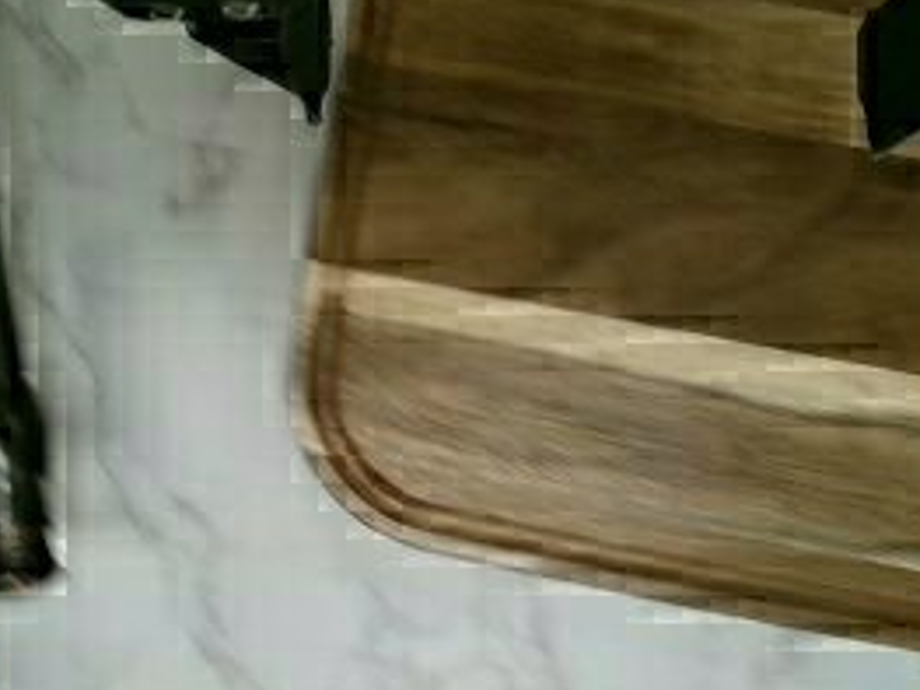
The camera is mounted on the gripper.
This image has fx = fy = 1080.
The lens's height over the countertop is 384 mm.
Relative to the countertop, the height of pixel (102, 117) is 0 mm.
